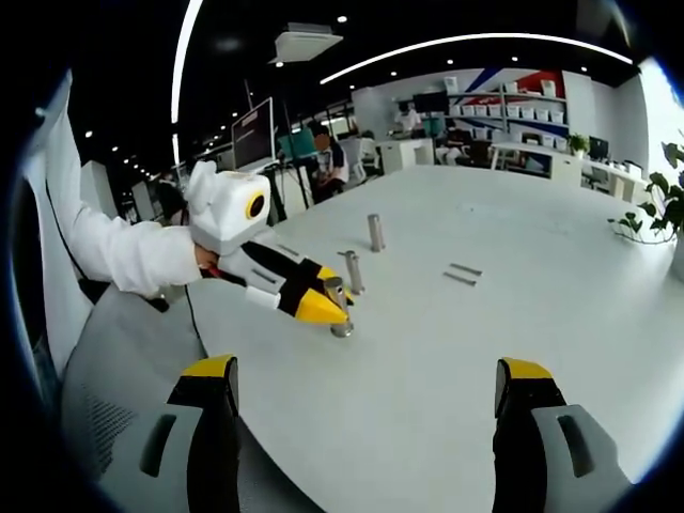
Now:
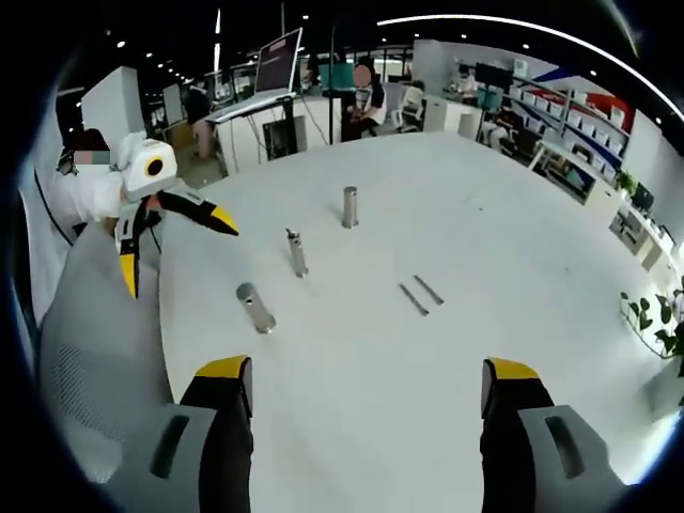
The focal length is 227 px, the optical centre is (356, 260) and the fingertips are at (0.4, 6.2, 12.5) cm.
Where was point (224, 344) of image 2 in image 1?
[306, 360]
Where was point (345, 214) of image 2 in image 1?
[373, 240]
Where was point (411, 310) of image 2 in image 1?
[460, 285]
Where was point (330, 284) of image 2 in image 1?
[388, 291]
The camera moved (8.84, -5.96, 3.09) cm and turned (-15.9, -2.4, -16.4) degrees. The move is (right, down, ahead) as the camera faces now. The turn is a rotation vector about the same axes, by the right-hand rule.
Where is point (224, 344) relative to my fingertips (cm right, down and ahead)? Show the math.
In image 1: (306, 360)
Lens distortion: too large to triangulate
Depth ≈ 21.2 cm
Right of the camera ≈ -14.8 cm
Down from the camera ≈ 9.5 cm
From the fingertips = (right, down, depth) - fingertips = (-14.8, 9.5, 21.2) - (0.4, 6.2, 12.5) = (-15.2, 3.3, 8.7) cm
Would closing now pinch that exact spot? no
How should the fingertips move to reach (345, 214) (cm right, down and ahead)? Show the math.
In image 1: (373, 240)
Lens distortion: small
Without the rotation = (373, 240) rotated by (15.9, 2.4, 16.4) degrees = (399, 181)
Parallax in x = 399 - 345 = 54 px
Pixels from centre = 399 - 356 = 43 px
Depth = (focal length * move right - pixels from centre * move ahead) / parallax = (227 * 8.84 - 43 * 3.09) / 54 = (2006.68 - 132.87) / 54 = 1873.81 / 54 = 34.7 cm
Right of the camera ≈ -1.6 cm
Down from the camera ≈ -7.3 cm
From the fingertips = (right, down, depth) - fingertips = (-1.6, -7.3, 34.7) - (0.4, 6.2, 12.5) = (-2.0, -13.5, 22.2) cm
Would closing now pinch that exact spot? no
